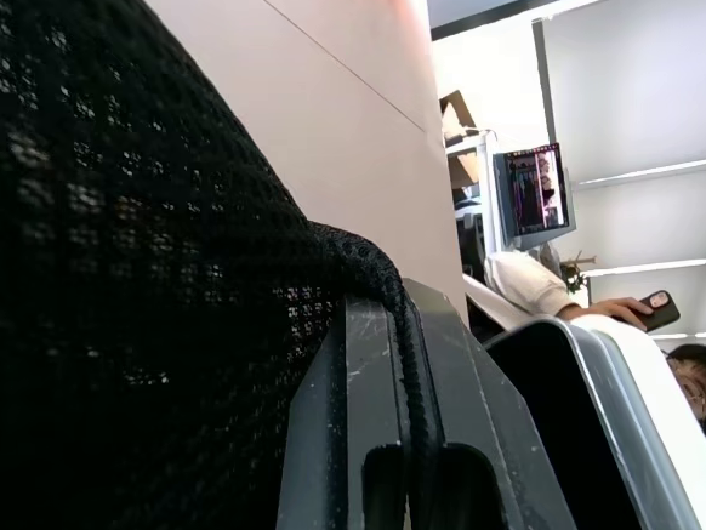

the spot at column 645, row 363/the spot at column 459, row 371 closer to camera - The spot at column 459, row 371.
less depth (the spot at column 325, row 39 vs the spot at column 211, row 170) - The spot at column 211, row 170.
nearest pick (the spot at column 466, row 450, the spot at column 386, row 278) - The spot at column 466, row 450.
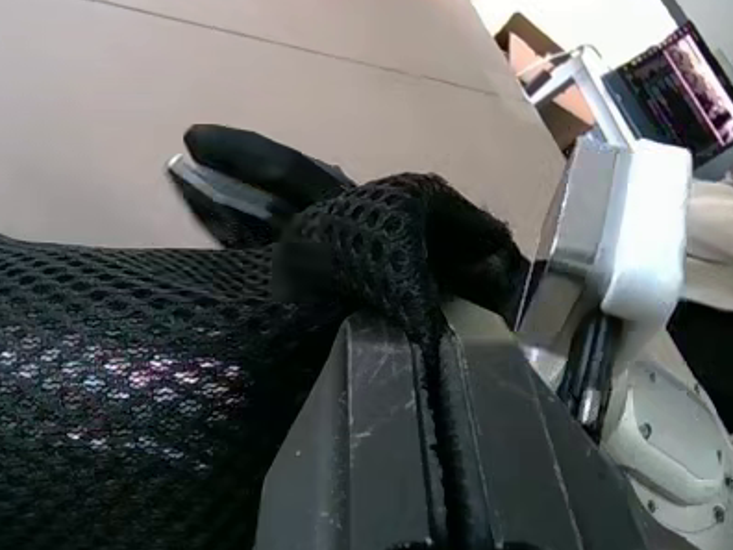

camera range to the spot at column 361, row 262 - 9.2 cm.
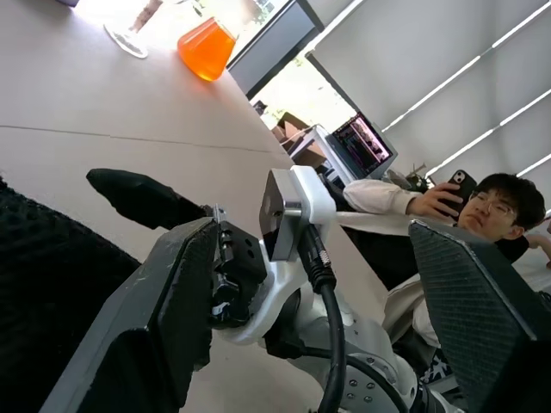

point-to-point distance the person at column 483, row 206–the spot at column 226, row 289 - 97.0 cm.
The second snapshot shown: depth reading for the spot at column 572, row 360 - 13.5 cm.
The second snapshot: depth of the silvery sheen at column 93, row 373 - 10.5 cm.
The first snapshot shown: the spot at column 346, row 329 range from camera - 7.5 cm.
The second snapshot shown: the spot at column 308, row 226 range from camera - 10.3 cm.
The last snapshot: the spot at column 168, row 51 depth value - 60.8 cm.
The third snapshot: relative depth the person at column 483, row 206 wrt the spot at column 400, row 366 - 67.9 cm.
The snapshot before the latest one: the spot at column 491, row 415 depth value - 6.8 cm.
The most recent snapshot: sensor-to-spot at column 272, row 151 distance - 72.2 cm.
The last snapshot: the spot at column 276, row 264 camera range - 19.0 cm.
